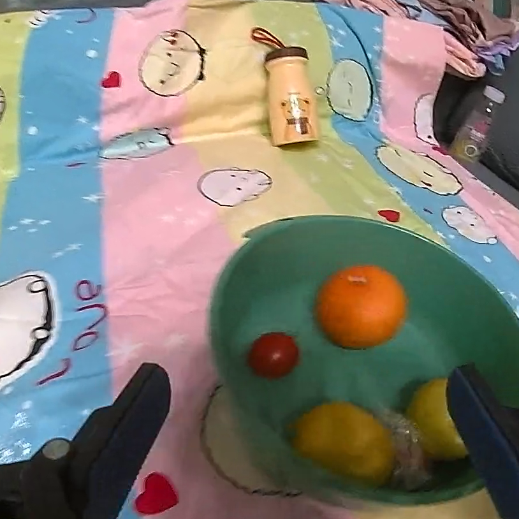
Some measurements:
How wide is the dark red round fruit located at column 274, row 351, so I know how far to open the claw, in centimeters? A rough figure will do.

3 cm

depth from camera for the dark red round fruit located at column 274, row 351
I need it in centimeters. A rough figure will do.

25 cm

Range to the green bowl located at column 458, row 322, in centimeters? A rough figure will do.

29 cm

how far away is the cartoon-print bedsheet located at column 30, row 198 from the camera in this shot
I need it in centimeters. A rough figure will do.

35 cm

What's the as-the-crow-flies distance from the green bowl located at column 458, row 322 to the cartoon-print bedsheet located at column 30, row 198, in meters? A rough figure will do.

0.46 m

